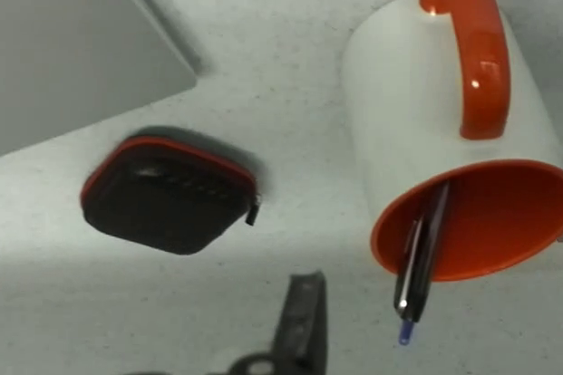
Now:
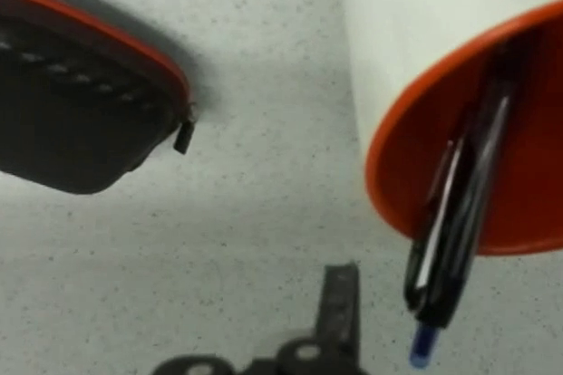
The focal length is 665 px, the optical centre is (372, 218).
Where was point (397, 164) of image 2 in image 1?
[387, 237]
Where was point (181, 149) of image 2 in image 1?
[250, 222]
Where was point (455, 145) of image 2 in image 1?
[417, 223]
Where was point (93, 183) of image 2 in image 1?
[192, 247]
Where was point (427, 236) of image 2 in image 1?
[405, 273]
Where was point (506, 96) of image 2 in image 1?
[443, 197]
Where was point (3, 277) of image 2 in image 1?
[114, 314]
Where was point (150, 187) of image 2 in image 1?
[220, 246]
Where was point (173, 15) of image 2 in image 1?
[246, 142]
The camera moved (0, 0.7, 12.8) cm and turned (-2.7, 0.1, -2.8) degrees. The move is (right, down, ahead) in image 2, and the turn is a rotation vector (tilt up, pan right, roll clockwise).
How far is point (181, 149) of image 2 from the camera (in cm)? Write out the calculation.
In image 1: (250, 222)
Lens distortion: small
Corrected for the turn = (250, 222) rotated by (2.7, -0.1, 2.8) degrees = (249, 185)
Parallax in x = 249 - 181 = 68 px
Pixels from centre = 249 - 372 = -123 px
Depth = (focal length × move right - pixels from centre × move ahead) / parallax = (665 × 0 - (-123) × 12.8) / 68 = (0 - (-1574.4)) / 68 = 1574.4 / 68 = 23.2 cm
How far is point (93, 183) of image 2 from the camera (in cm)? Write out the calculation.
In image 1: (192, 247)
Lens distortion: small
Corrected for the turn = (192, 247) rotated by (2.7, -0.1, 2.8) degrees = (190, 207)
Parallax in x = 190 - 93 = 97 px
Pixels from centre = 190 - 372 = -182 px
Depth = (focal length × move right - pixels from centre × move ahead) / parallax = (665 × 0 - (-182) × 12.8) / 97 = (0 - (-2329.6)) / 97 = 2329.6 / 97 = 24.0 cm
